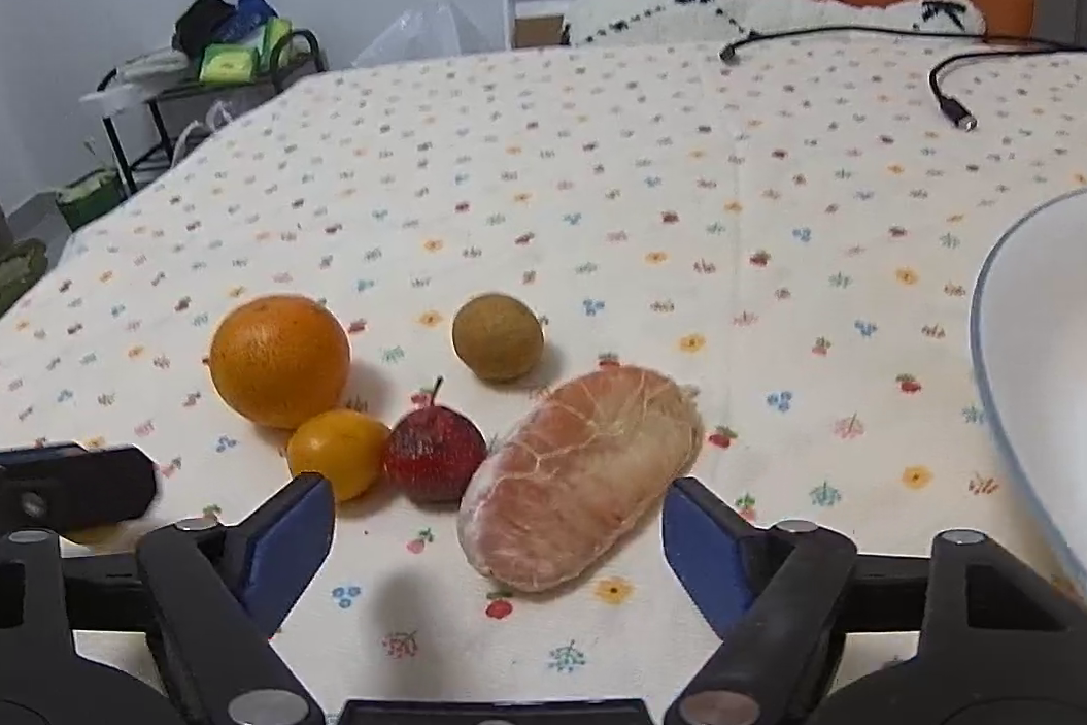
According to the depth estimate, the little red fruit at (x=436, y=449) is 18.7 cm from the camera.
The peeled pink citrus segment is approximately 3.7 cm in width.
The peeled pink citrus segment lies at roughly 18.0 cm from the camera.
